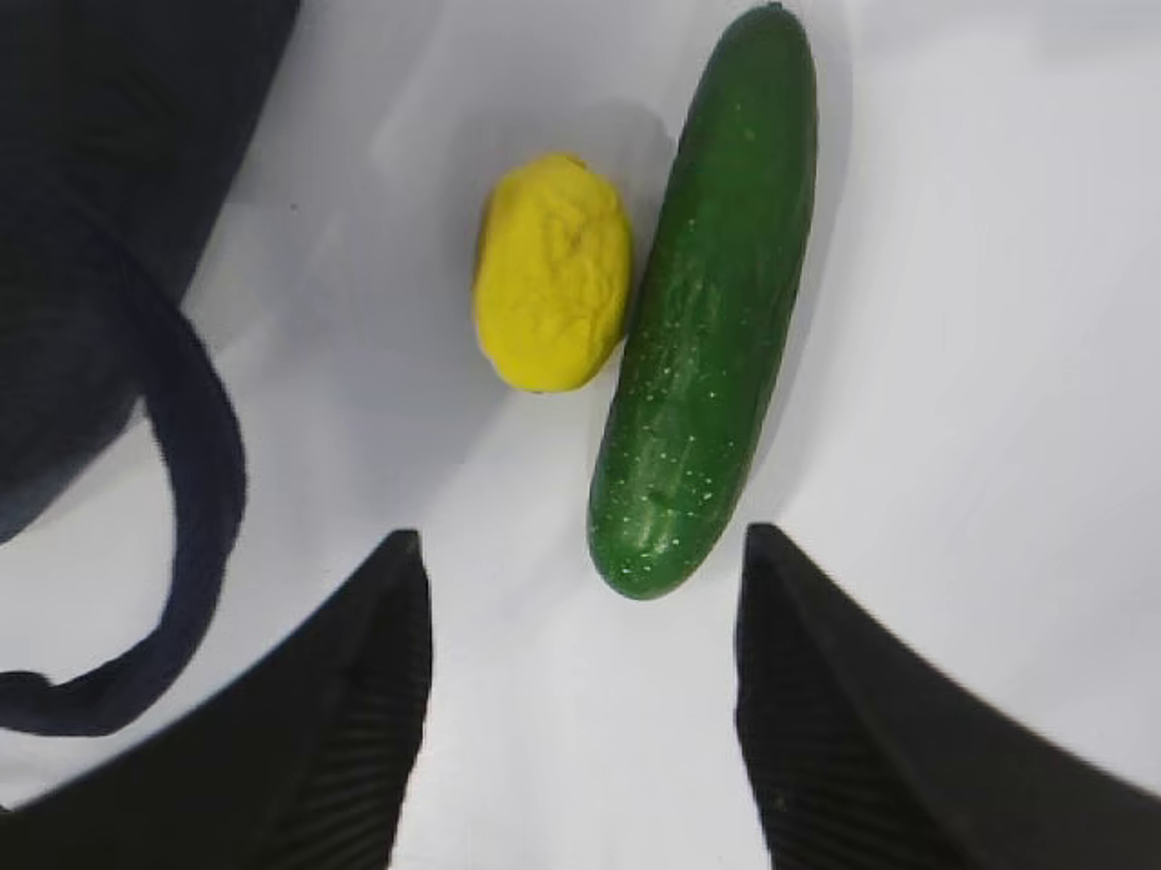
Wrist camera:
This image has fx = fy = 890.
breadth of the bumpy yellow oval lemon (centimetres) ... 4
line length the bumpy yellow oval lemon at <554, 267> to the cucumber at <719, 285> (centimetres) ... 5
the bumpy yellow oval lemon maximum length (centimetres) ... 7
